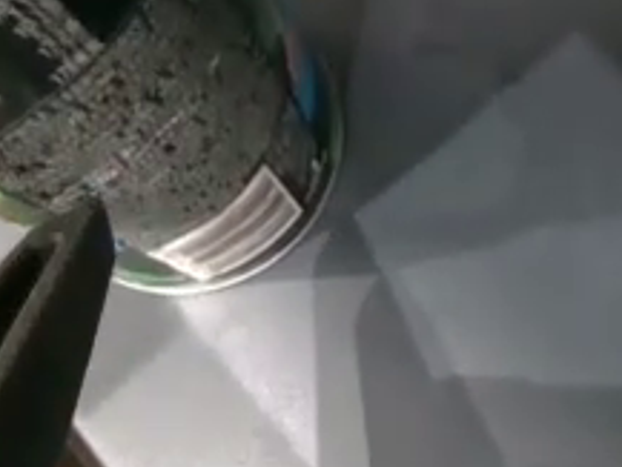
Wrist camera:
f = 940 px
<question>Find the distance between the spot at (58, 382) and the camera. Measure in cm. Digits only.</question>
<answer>10.7</answer>
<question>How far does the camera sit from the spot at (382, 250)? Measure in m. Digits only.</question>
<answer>0.208</answer>
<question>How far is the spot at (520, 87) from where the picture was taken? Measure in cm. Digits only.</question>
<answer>21.1</answer>
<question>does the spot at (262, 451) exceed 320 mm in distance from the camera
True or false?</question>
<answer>false</answer>
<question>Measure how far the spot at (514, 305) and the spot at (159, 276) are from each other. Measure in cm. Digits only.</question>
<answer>7.5</answer>
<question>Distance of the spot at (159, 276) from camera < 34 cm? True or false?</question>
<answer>true</answer>
